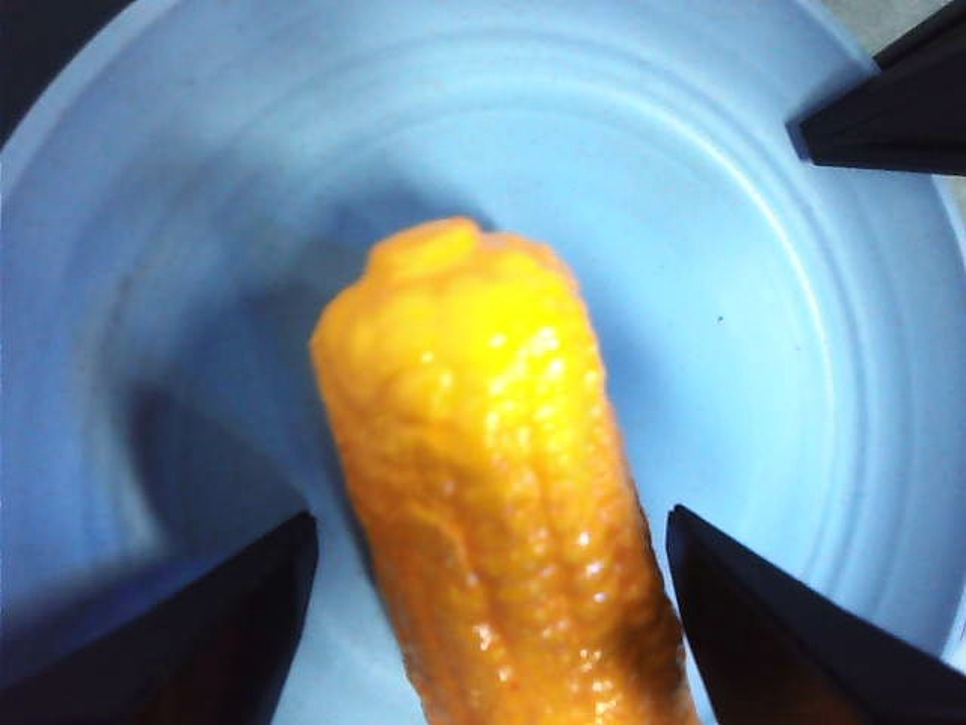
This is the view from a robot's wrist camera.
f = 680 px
[request] Calculate the gripper-frame translation, excluding approach, that aligns the gripper with the blue dish at (206, 174). Report lengths in meters. Reply in plain English.
[reply] Shift 0.049 meters left and 0.060 meters up.
[request] Relative to the gripper's current aim, how far over and up or down is the corn at (458, 358)? Report lengths in meters. Reply in plain English.
[reply] Needs 0.006 meters left and 0.039 meters up to point at the corn at (458, 358).
[request] Depth to the blue dish at (206, 174), please. Report lengths in meters. Reply in plain English.
[reply] About 0.114 meters.
